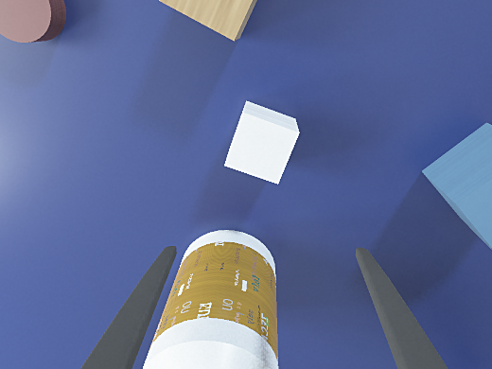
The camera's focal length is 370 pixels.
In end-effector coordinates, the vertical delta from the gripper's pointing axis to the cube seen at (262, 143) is 0.014 m up.
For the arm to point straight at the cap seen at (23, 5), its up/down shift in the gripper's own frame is 0.084 m up.
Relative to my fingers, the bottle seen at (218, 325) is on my left.
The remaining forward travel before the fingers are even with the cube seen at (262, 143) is 0.082 m.
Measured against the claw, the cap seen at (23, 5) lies left.
